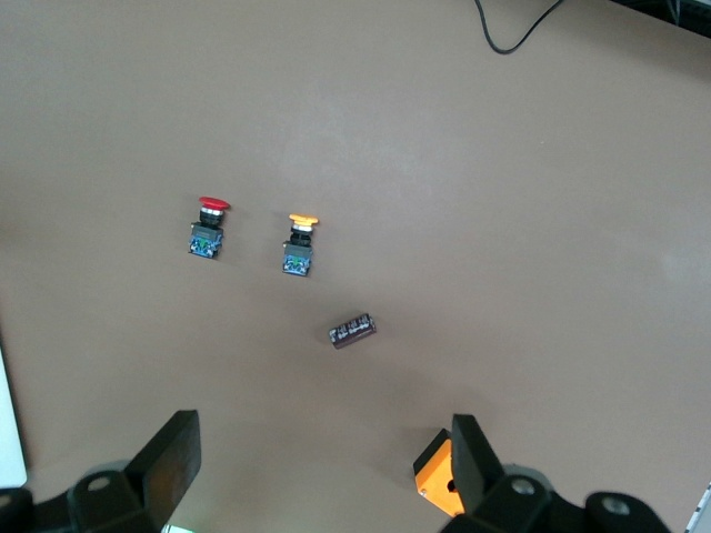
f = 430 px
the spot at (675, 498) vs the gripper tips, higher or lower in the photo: Lower.
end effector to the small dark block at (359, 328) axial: 17 in.
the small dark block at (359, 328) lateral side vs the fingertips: Right.
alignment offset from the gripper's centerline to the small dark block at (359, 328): Right by 1 in; down by 3 in.
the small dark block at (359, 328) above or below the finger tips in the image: Above.
